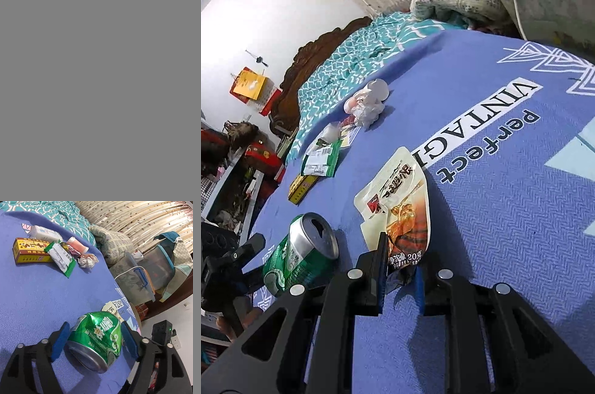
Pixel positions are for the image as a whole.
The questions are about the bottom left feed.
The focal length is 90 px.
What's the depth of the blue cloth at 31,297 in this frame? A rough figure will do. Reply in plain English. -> 110 millimeters, roughly.
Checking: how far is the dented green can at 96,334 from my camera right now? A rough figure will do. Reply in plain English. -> Looks like 109 millimeters.
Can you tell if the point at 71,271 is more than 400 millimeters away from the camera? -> no
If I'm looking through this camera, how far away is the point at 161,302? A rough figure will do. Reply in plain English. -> That's 1222 millimeters.
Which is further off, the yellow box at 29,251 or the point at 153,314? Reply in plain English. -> The point at 153,314 is more distant.
